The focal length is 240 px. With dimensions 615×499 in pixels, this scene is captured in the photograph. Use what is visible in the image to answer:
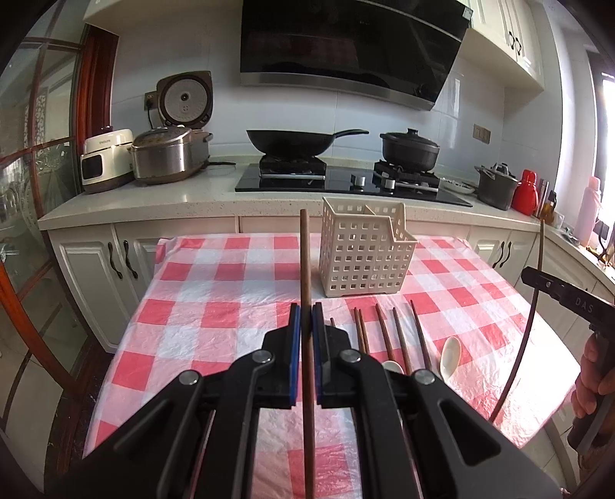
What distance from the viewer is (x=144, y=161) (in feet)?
1.943

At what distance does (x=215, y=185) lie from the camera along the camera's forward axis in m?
0.634

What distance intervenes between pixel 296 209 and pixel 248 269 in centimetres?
18.8

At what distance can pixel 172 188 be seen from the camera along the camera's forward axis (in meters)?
0.609

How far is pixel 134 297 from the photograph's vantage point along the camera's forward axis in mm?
626

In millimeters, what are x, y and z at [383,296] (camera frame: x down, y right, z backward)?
(77, 134, -395)

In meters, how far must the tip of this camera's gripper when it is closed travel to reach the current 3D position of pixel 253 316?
0.227

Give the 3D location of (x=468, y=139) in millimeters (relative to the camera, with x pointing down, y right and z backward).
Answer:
(-686, 984, -1075)

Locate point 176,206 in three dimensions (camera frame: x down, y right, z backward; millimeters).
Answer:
(-110, -307, -494)

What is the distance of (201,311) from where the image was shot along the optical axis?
1.092 ft

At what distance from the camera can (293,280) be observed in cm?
42.3

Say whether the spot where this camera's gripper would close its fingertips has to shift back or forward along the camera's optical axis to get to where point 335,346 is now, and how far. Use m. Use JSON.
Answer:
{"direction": "back", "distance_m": 0.049}

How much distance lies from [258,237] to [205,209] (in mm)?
144

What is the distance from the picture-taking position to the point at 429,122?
3.329 ft

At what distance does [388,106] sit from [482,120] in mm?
714

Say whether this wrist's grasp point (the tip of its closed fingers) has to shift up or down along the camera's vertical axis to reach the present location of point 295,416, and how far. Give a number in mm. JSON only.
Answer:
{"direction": "down", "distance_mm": 139}

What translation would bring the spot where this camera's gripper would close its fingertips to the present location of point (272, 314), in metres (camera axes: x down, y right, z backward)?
(0.057, -0.050, -0.213)

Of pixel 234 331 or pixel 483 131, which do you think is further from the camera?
pixel 483 131

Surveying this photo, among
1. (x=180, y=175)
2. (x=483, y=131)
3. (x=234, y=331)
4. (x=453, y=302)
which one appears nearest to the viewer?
(x=234, y=331)

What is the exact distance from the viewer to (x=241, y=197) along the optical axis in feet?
1.739

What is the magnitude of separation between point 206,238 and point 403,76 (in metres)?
1.012

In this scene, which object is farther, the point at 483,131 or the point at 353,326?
the point at 483,131

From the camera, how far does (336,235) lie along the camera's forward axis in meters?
0.327

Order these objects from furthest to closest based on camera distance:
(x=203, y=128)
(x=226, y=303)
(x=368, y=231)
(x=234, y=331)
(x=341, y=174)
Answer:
(x=203, y=128) > (x=341, y=174) > (x=226, y=303) > (x=368, y=231) > (x=234, y=331)

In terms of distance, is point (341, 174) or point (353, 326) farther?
point (341, 174)

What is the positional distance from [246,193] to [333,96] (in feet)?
2.381

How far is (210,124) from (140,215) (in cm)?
64.3
